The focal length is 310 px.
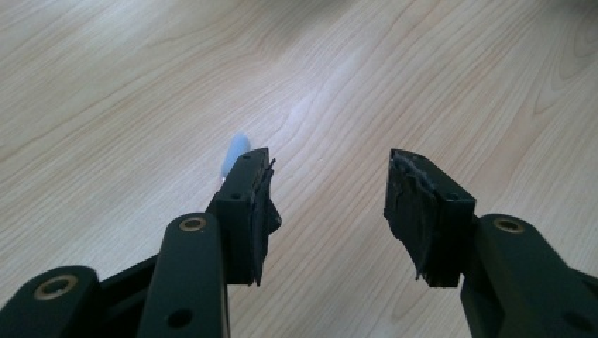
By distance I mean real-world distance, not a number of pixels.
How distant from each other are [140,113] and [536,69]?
29.4 cm

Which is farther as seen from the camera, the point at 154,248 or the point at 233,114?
the point at 233,114

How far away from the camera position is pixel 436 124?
214mm

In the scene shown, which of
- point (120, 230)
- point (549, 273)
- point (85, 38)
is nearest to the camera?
point (549, 273)

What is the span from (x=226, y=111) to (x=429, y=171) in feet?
0.455

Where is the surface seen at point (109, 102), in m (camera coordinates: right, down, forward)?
(-0.114, -0.041, 0.183)

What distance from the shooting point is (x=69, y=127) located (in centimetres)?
17.6

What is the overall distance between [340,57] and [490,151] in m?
0.125

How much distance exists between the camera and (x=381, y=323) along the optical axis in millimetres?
174

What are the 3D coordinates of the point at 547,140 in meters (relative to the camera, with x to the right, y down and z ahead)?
(0.185, -0.022, 0.225)

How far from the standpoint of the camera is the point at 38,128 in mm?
173

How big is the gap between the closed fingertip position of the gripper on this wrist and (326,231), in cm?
8.0

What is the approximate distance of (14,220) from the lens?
0.522 feet

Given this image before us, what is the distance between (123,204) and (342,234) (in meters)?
0.126

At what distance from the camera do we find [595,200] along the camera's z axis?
218 millimetres

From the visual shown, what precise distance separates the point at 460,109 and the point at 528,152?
5.8cm

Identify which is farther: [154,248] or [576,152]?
[576,152]

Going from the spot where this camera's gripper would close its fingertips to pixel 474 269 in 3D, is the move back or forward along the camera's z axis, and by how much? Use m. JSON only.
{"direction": "back", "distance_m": 0.039}

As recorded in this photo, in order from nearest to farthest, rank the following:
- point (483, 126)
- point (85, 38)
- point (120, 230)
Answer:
point (120, 230) → point (85, 38) → point (483, 126)

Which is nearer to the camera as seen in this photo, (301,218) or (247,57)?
(301,218)

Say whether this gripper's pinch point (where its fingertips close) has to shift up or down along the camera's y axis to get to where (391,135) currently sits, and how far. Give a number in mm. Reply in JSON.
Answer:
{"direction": "up", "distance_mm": 24}

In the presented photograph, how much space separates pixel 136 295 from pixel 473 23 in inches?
11.38

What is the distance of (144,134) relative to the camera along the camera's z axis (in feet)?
0.594

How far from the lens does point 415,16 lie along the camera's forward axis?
236 millimetres

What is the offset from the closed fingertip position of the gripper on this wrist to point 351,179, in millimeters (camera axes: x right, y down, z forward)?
(23, 5, 82)

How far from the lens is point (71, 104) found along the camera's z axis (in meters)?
0.179

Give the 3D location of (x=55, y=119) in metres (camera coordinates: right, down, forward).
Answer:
(-0.141, -0.029, 0.176)
